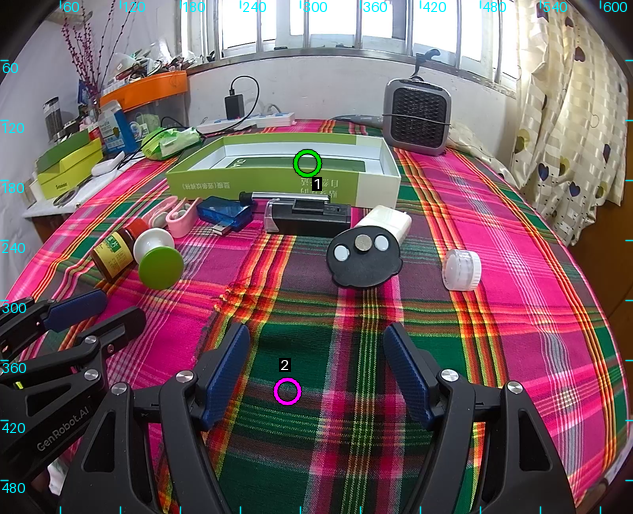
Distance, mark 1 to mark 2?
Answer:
0.274 metres
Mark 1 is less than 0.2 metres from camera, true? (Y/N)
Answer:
N
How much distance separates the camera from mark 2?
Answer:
0.102 metres
